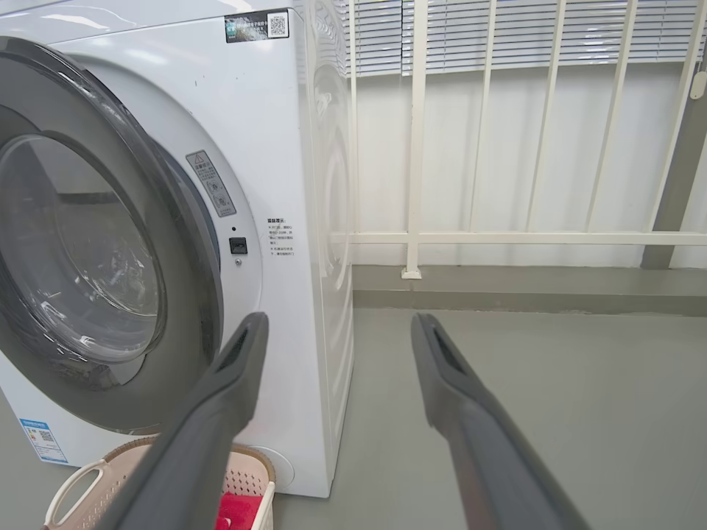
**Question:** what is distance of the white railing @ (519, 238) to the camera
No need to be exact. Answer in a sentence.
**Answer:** I'd estimate 55 in.

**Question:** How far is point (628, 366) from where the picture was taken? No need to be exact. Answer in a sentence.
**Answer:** Point (628, 366) sits about 40 in away.

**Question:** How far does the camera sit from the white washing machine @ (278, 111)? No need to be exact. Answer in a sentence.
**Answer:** I'd say 16 in.

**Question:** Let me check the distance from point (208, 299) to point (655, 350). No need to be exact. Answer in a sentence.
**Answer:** I get 50 in.

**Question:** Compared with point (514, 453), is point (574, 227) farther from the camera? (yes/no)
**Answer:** yes

